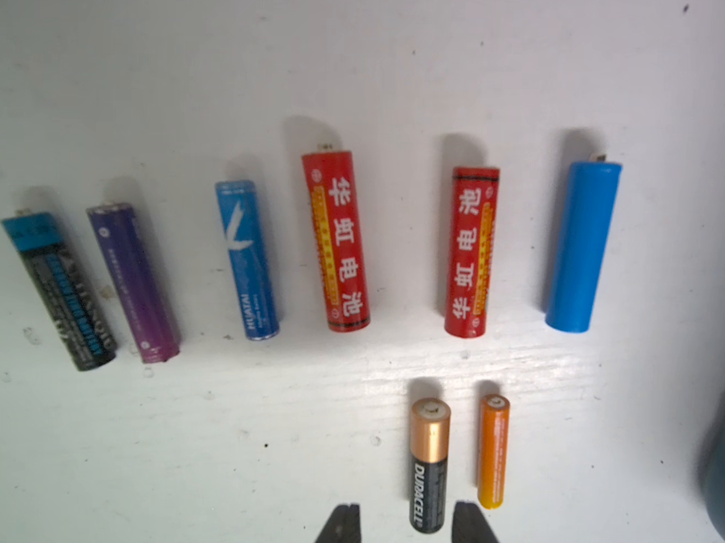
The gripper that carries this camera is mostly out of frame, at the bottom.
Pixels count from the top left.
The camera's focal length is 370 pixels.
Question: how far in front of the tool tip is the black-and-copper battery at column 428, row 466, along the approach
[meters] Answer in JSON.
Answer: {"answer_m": 0.031}

